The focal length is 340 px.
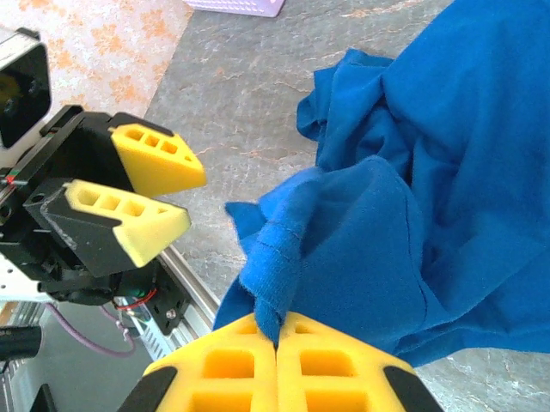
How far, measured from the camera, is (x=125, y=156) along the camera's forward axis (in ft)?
0.714

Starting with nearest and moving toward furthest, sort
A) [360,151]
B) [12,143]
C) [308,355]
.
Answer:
[308,355] → [12,143] → [360,151]

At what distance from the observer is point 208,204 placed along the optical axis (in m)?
0.484

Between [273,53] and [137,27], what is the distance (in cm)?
33.6

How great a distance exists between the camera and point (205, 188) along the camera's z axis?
49.6 centimetres

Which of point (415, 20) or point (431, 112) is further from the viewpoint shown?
point (415, 20)

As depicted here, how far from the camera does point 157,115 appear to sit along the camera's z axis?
2.063ft

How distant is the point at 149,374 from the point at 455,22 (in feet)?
1.003

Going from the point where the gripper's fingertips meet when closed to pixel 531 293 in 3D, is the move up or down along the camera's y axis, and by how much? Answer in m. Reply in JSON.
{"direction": "down", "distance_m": 0.026}

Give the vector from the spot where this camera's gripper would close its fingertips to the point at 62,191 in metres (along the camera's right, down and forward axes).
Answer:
(-0.111, -0.041, 0.078)

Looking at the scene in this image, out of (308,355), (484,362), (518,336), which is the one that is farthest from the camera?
(484,362)

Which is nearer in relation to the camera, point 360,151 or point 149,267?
point 360,151

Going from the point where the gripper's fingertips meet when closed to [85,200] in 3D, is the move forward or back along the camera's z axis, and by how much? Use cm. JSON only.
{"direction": "forward", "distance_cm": 8.4}

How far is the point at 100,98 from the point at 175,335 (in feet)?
1.559

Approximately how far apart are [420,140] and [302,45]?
0.775 feet

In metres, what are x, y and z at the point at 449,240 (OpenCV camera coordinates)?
(0.129, 0.028, 0.251)

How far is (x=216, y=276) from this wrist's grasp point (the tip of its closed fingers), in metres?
0.366

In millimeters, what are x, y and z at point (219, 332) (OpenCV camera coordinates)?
(-14, 30, 77)

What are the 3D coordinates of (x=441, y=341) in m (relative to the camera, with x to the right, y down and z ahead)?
(0.117, 0.099, 0.239)

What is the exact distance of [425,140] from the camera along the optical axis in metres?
0.278

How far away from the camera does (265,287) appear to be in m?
0.079

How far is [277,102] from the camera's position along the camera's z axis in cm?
44.3

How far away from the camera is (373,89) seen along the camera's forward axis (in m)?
0.289

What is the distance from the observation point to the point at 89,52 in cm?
60.4

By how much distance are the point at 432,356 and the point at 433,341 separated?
0.012m

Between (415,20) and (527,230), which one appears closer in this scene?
(527,230)

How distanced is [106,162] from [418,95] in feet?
0.790
